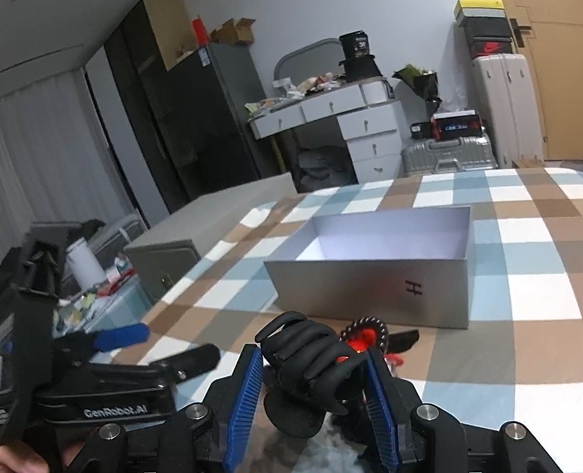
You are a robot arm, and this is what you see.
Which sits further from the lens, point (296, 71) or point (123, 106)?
Point (123, 106).

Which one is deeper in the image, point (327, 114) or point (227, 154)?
Point (227, 154).

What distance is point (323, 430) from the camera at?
0.17 meters.

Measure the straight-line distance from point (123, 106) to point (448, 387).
3.32 meters.

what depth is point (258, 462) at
0.16 meters.

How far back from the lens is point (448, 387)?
0.16 meters.

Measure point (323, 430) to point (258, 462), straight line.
0.05 meters.

